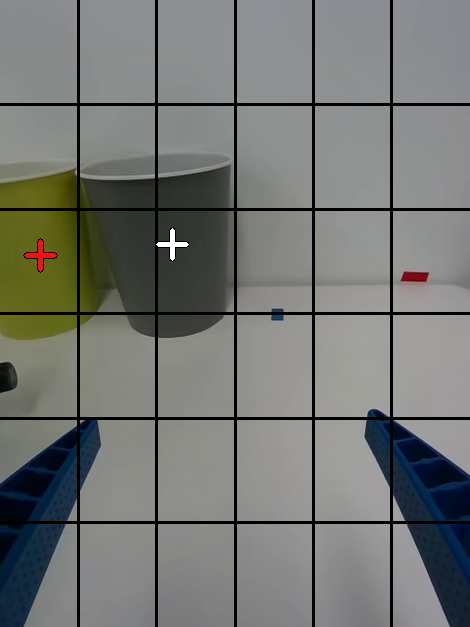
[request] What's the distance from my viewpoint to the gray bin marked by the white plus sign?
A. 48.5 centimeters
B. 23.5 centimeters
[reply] A
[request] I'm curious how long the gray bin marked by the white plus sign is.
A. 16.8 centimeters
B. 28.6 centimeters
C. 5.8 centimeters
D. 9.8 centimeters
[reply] B
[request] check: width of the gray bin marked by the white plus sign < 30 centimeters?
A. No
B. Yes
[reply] B
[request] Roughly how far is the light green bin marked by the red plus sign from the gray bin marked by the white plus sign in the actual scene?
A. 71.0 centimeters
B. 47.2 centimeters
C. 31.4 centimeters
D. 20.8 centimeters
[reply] D
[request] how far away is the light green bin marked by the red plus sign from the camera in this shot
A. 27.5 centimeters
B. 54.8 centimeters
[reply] B
